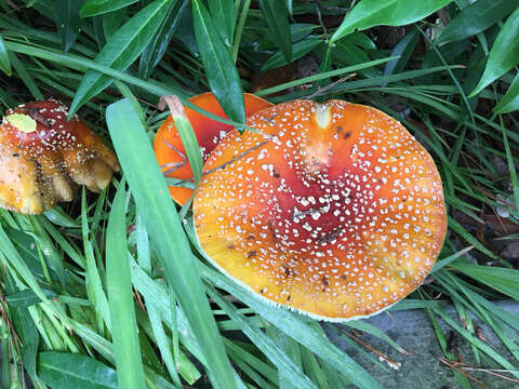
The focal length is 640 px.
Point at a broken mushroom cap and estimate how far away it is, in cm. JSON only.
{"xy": [322, 209], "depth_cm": 45.0}
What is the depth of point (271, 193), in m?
0.431
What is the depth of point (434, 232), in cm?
42.9
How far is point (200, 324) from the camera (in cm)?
35.6
